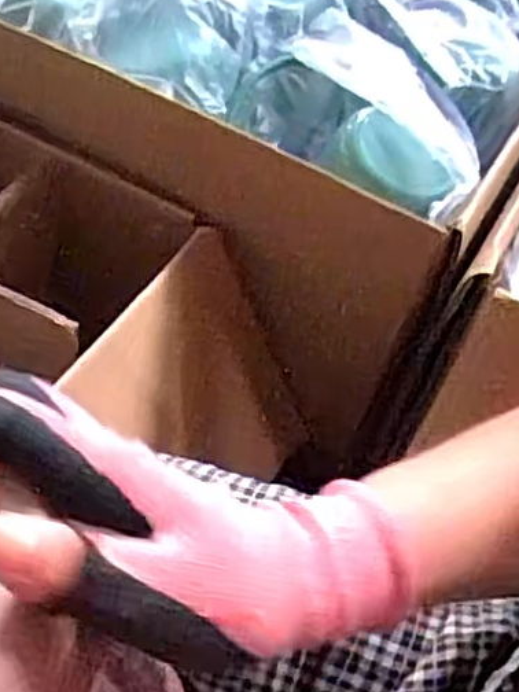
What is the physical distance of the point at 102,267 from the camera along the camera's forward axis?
668 mm

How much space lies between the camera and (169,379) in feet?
1.972

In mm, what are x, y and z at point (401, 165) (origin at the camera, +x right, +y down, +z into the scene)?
(98, -128, 610)

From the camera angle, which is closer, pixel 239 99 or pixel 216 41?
pixel 216 41

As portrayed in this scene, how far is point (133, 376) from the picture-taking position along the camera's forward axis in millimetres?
584

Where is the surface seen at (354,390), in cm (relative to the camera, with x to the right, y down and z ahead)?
(7.7, 3.7, 71.5)

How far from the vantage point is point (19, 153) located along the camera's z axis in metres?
0.670

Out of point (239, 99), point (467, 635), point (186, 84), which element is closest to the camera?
point (467, 635)

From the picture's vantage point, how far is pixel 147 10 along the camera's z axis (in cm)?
62.4

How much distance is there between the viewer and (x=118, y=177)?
64.0cm

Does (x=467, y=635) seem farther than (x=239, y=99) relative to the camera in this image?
No

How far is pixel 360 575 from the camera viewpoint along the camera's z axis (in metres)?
0.260

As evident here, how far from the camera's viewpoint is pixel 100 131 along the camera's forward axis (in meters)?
0.639

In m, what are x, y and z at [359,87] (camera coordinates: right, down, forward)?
(0.072, -0.194, 0.643)

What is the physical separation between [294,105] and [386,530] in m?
0.535

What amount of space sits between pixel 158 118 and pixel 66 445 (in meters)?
0.427

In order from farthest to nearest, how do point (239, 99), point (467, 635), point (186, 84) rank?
point (239, 99) → point (186, 84) → point (467, 635)

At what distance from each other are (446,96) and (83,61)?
282mm

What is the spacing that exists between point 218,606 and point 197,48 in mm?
491

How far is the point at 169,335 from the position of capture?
59.2 cm

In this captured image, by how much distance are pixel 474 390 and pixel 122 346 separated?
0.765ft

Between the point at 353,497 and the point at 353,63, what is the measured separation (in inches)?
18.07
